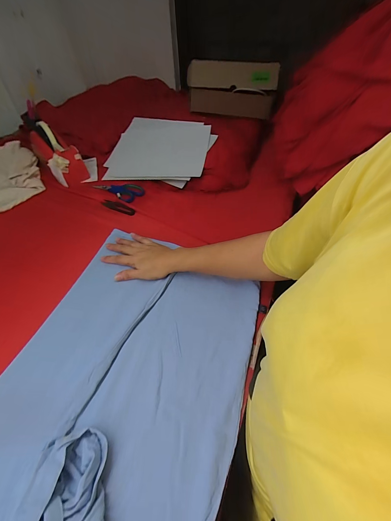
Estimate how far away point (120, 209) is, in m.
0.638
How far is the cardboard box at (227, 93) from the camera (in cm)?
77.8
